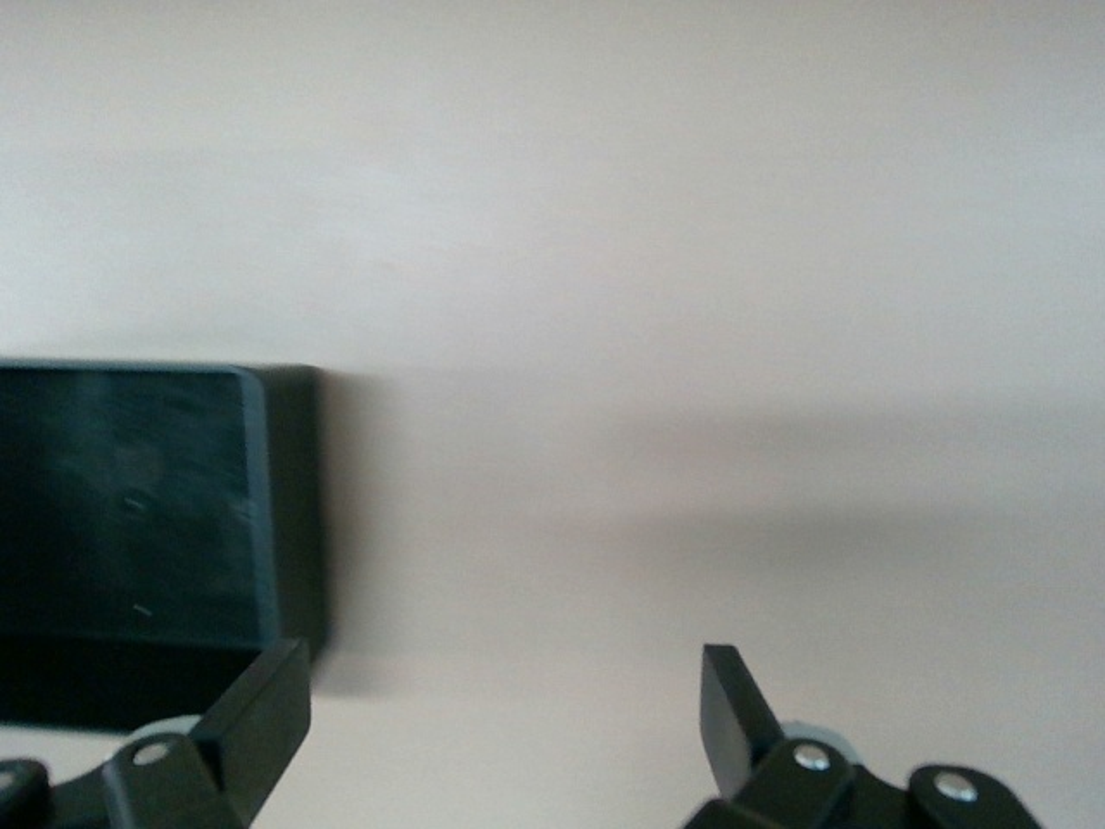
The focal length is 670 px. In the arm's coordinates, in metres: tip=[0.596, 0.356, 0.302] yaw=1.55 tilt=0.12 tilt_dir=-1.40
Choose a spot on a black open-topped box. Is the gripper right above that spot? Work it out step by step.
Black open-topped box: at (163, 525)
Going straight down, the gripper lands at: (589, 442)
Gap right in the image ≈ -0.321 m
Gap up in the image ≈ -0.066 m
Image right, in the arm's axes = (cos(yaw), sin(yaw)) = (cos(1.55), sin(1.55)) = (0.021, 1.000)
Image up, in the arm's axes = (-sin(yaw), cos(yaw)) = (-1.000, 0.021)
Move = gap right × image right + gap up × image up = -0.321 × (0.021, 1.000) + (-0.066) × (-1.000, 0.021) = (0.059, -0.322) m
Goal = tip + move = (0.596, 0.356) + (0.059, -0.322) = (0.655, 0.034) m
Distance to move = √(0.059² + (-0.322)²) = 0.327 m
Lined up (within 0.02 m)? 0.327 ≥ 0.02, so no
